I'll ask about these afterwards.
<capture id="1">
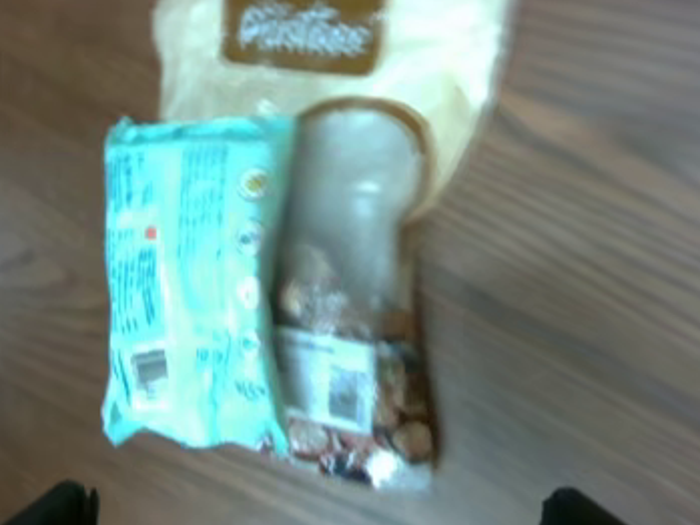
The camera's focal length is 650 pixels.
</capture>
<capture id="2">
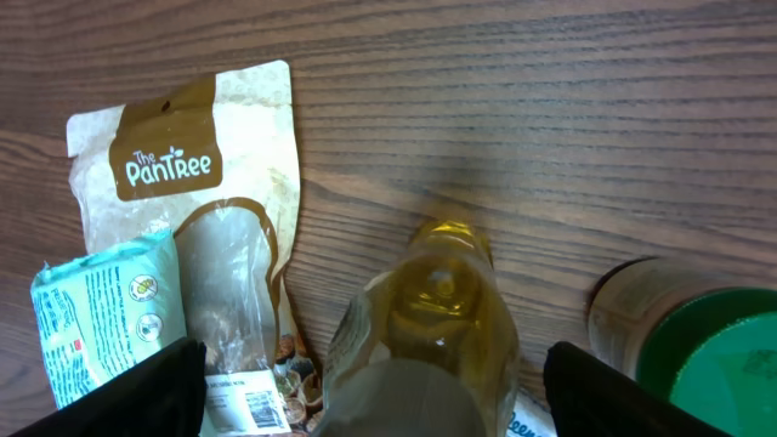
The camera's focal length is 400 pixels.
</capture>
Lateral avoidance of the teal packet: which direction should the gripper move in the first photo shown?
Right.
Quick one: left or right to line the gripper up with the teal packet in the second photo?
Left.
